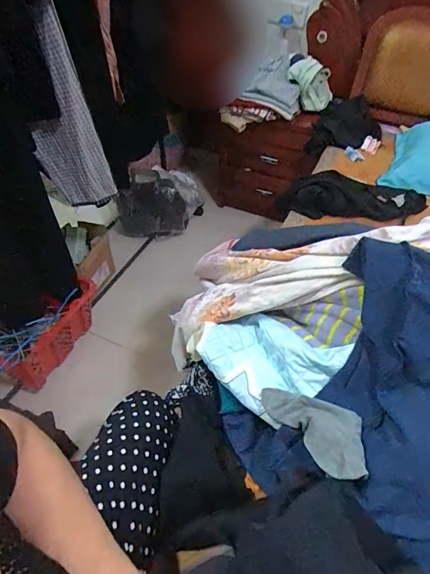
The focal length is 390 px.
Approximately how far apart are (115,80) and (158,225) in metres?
0.658

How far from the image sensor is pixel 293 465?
610 mm

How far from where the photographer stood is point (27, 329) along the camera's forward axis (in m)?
1.006

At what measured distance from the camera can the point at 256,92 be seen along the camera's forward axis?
1.352 m

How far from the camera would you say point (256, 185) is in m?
1.707

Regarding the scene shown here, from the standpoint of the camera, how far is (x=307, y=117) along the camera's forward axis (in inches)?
57.88

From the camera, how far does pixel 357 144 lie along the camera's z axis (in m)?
1.460

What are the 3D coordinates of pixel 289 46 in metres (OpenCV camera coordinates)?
(0.303, -0.979, 1.578)

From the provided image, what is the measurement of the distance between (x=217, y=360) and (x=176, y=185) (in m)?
1.035

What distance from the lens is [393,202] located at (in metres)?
1.153

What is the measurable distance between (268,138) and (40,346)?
44.13 inches

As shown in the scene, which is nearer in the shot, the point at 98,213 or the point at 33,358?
the point at 33,358

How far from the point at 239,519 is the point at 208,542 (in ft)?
0.181

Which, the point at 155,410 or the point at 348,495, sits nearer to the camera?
the point at 348,495

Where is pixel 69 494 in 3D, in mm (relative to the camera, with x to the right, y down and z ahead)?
(-129, 184, 343)

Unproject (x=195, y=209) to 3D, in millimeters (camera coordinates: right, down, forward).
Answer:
(-83, -324, 1629)

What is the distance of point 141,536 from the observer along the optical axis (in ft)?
1.786

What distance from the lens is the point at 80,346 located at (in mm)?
1346

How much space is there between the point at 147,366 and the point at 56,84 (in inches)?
35.18

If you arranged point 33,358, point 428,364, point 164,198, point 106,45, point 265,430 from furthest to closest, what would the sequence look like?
1. point 164,198
2. point 33,358
3. point 106,45
4. point 265,430
5. point 428,364

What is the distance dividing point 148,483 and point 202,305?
1.104 feet

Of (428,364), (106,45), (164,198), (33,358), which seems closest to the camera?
(428,364)

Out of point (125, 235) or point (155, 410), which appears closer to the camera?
point (155, 410)
